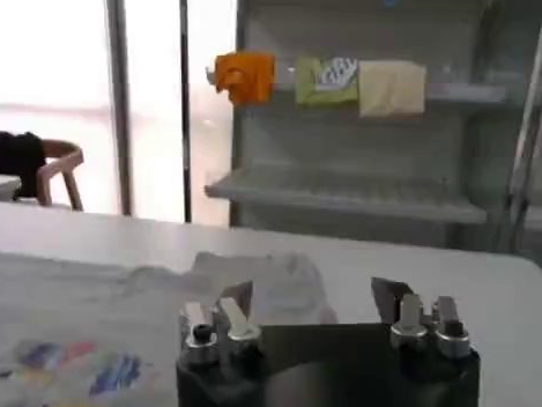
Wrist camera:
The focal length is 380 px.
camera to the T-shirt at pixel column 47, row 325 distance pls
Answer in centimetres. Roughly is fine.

42 cm

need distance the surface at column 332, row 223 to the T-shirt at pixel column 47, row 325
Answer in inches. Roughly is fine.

50 in

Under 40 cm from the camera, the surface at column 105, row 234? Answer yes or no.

no

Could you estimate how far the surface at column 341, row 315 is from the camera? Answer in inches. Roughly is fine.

18 in

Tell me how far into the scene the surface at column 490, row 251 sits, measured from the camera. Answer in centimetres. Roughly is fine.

106 cm

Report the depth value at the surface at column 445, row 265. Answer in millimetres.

594 mm

